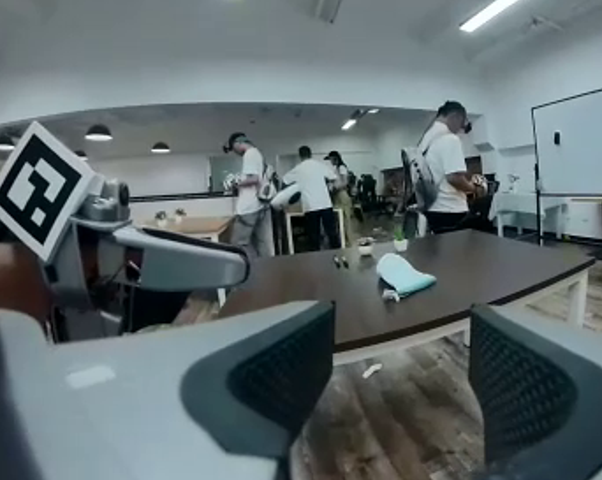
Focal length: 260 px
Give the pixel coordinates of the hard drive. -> not in view
Please tell me the depth of the point at (440,88) as seen from the camera. -> 3.18 m
pouch visible? True or false? -> true
